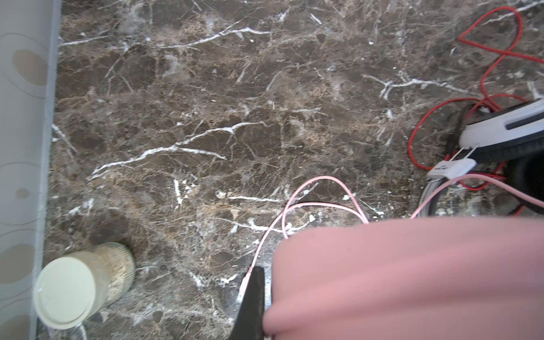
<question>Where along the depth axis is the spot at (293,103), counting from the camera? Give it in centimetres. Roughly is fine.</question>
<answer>~32 centimetres</answer>
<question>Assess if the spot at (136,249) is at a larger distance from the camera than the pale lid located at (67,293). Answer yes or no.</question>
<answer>yes</answer>
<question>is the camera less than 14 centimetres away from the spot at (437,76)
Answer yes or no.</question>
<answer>no</answer>
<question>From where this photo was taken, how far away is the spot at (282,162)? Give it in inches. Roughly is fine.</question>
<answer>~12 inches</answer>
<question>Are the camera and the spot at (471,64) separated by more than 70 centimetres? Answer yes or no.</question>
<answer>no</answer>
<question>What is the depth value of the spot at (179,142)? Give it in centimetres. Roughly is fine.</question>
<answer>~32 centimetres</answer>
